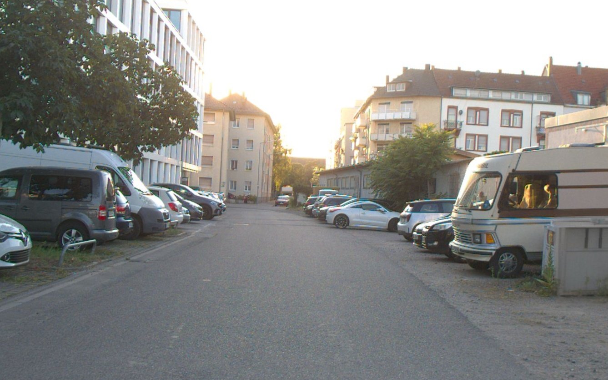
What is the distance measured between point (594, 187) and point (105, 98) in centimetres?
997

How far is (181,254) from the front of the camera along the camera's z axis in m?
17.8

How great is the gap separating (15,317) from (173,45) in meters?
55.0

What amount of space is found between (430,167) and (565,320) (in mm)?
24693

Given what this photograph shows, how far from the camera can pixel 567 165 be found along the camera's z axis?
14.9m

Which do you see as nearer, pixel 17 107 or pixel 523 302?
pixel 523 302

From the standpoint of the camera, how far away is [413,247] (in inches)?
902

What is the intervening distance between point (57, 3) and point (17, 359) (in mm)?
9489

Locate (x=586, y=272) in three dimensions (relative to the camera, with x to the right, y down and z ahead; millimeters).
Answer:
(5467, 1531, 14228)

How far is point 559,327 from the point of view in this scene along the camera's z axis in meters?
9.37

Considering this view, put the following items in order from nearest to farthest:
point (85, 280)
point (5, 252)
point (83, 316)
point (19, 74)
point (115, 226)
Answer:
1. point (83, 316)
2. point (5, 252)
3. point (85, 280)
4. point (19, 74)
5. point (115, 226)

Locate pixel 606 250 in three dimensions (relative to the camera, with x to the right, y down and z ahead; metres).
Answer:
(5.03, 0.97, 12.20)

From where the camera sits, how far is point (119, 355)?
7039 millimetres

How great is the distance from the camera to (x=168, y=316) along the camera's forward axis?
912 centimetres

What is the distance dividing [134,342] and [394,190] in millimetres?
33748

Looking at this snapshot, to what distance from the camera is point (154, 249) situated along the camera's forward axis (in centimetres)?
1891

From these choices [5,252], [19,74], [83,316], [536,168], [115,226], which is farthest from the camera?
[115,226]

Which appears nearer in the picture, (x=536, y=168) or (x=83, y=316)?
(x=83, y=316)

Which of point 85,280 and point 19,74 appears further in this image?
point 19,74

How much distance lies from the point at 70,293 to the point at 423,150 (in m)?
26.2

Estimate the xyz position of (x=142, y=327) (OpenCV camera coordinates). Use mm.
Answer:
(-1831, 1490, 8341)

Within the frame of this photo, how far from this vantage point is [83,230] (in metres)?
16.2

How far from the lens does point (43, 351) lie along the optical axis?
23.1 ft
